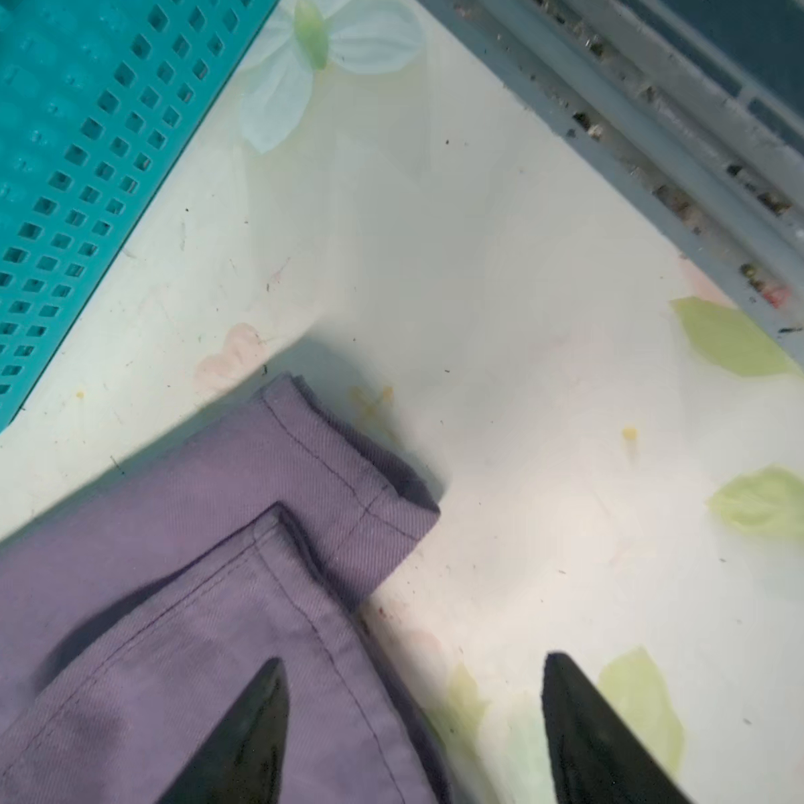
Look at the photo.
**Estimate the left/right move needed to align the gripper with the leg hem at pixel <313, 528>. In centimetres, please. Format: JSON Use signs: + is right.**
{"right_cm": -3.8}

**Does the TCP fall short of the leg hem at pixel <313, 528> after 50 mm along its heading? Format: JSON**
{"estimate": true}

